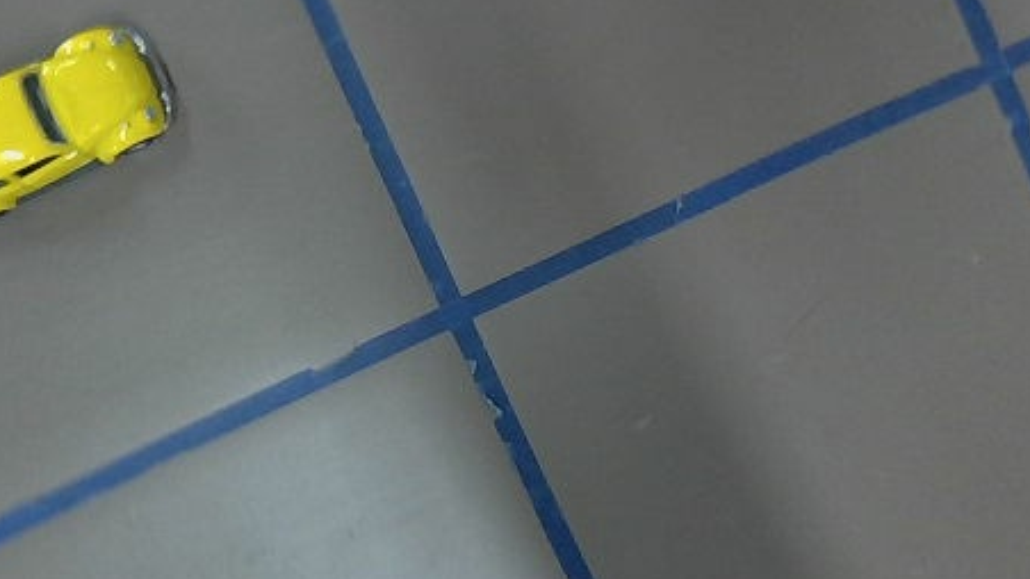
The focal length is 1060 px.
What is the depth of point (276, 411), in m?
0.43
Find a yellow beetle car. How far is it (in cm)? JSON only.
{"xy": [87, 105], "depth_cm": 39.6}
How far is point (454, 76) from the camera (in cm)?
42.6
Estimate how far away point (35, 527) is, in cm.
43.7
